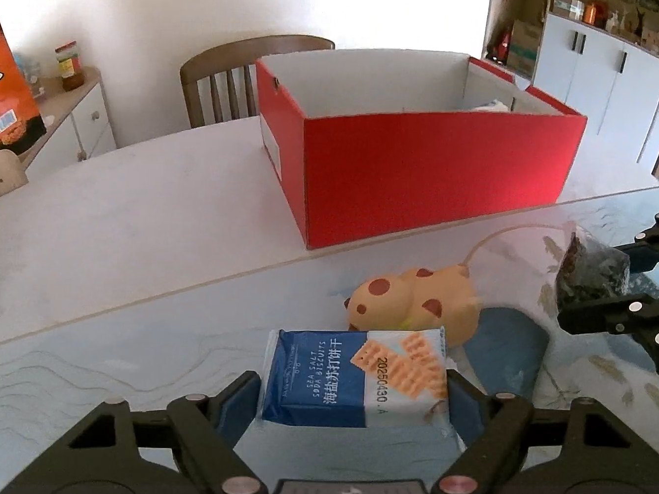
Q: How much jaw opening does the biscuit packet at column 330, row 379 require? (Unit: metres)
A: Just about 0.039 m.
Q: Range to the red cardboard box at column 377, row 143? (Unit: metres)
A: The depth is 0.229 m.
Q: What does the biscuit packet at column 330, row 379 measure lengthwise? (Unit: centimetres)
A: Maybe 6.9 cm.
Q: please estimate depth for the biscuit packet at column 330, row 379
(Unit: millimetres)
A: It's roughly 138 mm from the lens.
